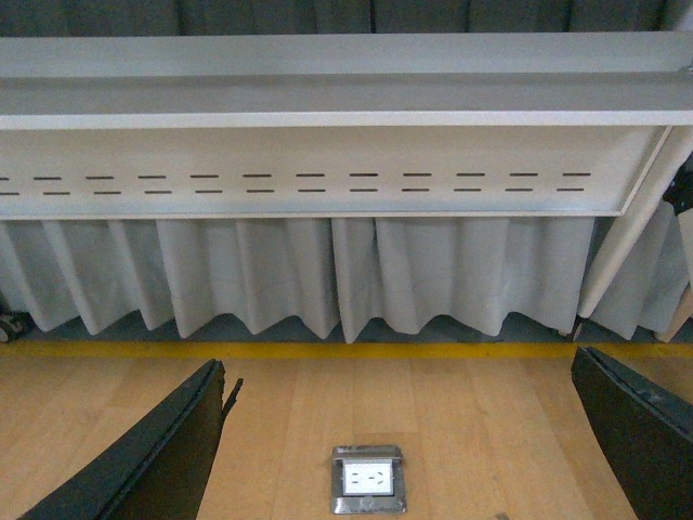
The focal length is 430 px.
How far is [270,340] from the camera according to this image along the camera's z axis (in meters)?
0.982

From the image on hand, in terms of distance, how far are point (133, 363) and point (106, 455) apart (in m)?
0.977

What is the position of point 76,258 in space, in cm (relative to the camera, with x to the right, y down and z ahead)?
(-55.1, -1.4, 87.1)

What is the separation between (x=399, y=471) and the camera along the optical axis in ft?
2.297

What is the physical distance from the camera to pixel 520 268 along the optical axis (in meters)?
0.913

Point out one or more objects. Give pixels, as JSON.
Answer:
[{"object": "metal floor socket", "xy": [368, 477]}]

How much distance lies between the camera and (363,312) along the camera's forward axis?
92.0 centimetres

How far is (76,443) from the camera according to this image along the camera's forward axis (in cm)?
76.8

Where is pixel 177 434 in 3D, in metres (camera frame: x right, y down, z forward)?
(-0.030, 0.030, 0.076)

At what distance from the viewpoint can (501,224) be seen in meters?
0.812

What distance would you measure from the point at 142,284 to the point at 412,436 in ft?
2.038

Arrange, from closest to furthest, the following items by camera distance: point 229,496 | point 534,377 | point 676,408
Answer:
point 676,408, point 229,496, point 534,377

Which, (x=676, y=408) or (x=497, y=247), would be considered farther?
(x=497, y=247)

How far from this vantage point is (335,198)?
77.4 cm

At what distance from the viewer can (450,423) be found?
793 millimetres

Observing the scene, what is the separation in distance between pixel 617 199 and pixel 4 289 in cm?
130.1

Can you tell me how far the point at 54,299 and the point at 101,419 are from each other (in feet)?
1.109

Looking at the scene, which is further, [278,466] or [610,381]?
[278,466]
